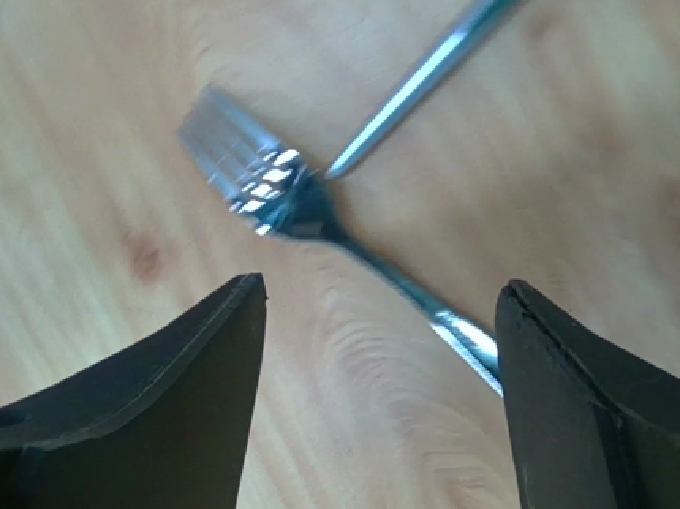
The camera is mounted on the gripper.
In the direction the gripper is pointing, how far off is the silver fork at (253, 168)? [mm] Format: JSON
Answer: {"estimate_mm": 63}
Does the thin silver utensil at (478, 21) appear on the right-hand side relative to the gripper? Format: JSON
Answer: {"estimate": true}
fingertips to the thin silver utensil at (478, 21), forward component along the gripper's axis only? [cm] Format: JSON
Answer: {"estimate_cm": 8.4}
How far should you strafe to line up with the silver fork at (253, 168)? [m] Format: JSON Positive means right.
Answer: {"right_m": -0.038}
